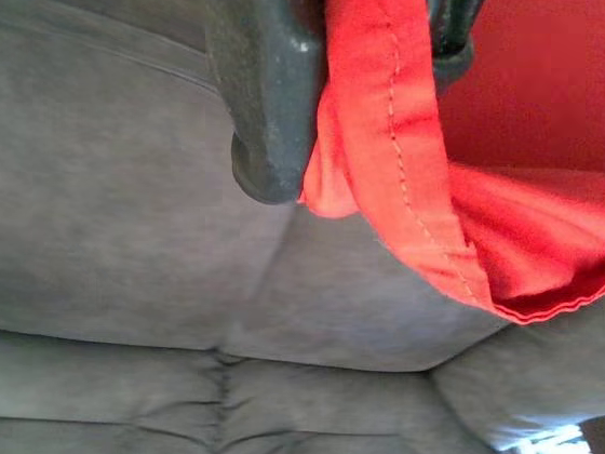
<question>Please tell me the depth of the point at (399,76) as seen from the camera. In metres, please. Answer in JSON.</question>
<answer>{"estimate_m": 0.054}</answer>
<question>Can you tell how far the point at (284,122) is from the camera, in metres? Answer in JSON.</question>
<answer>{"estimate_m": 0.061}</answer>
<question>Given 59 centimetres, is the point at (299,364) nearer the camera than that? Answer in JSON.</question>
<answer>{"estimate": false}</answer>
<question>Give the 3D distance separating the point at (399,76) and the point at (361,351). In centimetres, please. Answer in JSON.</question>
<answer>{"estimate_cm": 81.5}</answer>
